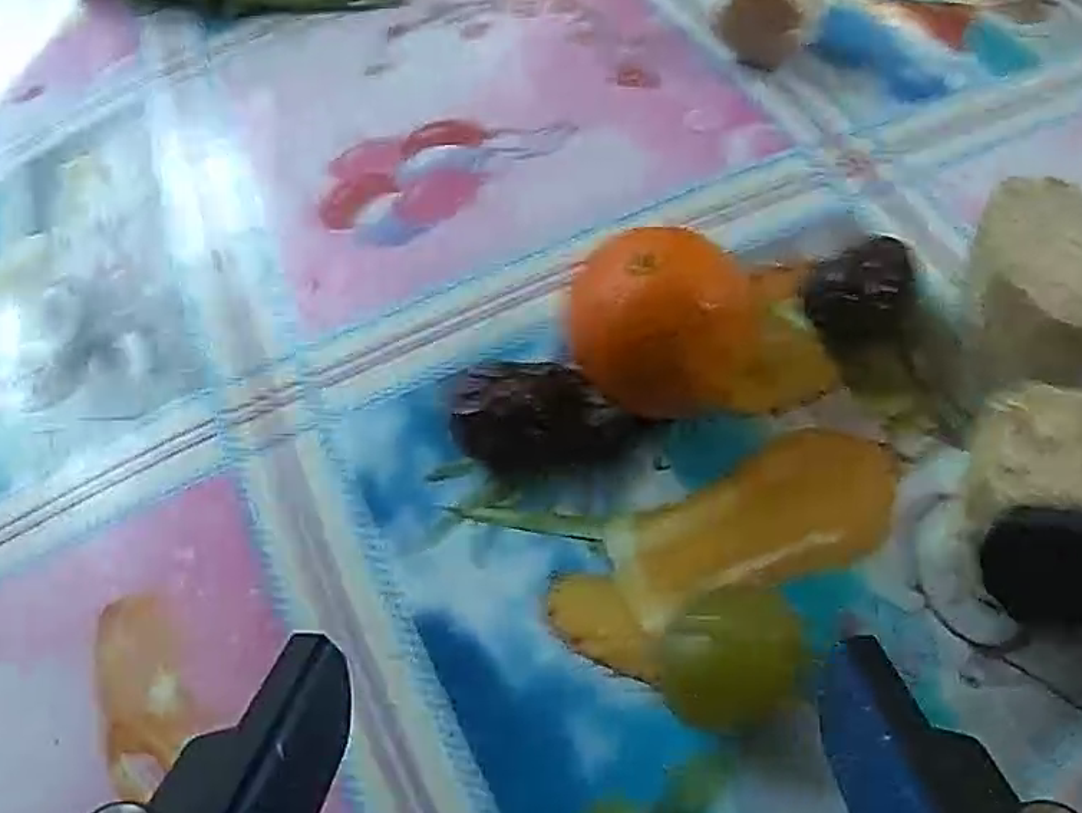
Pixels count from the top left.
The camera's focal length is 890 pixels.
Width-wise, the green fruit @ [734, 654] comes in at 24 mm.
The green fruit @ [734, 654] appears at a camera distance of 134 mm.
